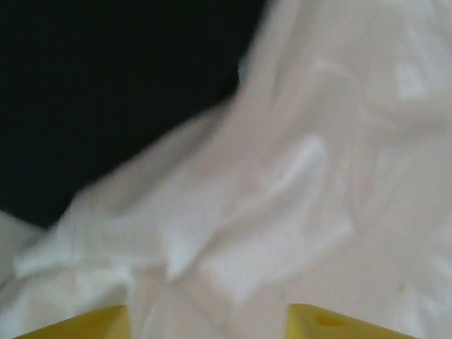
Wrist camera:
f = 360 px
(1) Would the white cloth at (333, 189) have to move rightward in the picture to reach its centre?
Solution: no
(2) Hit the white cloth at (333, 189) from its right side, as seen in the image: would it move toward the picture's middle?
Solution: yes
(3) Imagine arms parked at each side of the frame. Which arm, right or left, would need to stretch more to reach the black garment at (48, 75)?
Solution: right
